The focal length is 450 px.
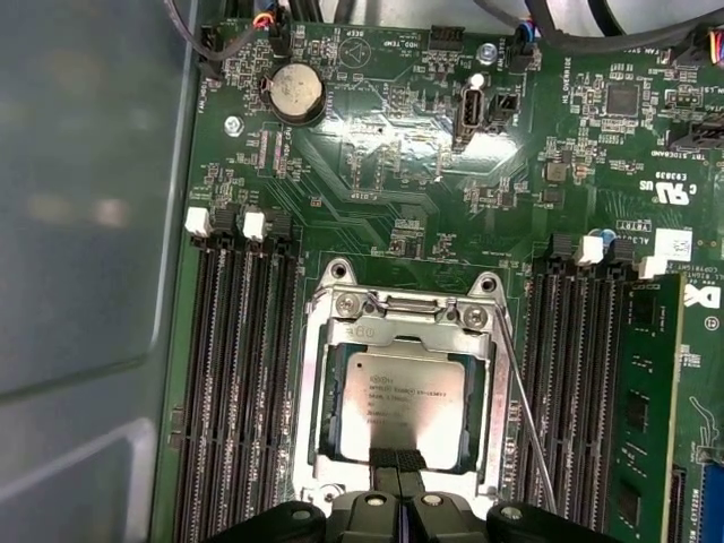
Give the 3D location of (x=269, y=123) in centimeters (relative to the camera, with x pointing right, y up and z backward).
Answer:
(-3.5, 6.0, -17.3)

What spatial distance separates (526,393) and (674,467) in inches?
2.15

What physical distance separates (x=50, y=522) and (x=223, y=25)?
0.587 feet

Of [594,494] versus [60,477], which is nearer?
[60,477]

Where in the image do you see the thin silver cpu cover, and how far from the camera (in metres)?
(407, 330), 0.160 metres

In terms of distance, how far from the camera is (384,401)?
0.521 feet

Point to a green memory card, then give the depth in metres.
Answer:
(645, 408), 0.141 metres

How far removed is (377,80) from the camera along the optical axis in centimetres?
17.1

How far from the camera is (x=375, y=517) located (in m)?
0.098

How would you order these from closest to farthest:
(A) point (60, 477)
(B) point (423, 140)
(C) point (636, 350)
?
1. (A) point (60, 477)
2. (C) point (636, 350)
3. (B) point (423, 140)

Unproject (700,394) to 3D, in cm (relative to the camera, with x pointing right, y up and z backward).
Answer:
(12.4, -4.2, -16.1)

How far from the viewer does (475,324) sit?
0.160 meters

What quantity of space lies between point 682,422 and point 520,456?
0.198ft

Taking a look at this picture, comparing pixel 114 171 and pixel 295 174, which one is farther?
pixel 295 174

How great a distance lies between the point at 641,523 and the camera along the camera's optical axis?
138 millimetres

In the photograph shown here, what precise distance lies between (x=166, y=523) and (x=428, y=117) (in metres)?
0.183

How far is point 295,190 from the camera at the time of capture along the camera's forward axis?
17.1cm

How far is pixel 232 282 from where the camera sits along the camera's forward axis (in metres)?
0.167

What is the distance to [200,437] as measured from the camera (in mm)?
169

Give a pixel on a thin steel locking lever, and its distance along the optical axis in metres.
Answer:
[524, 396], 0.162 metres
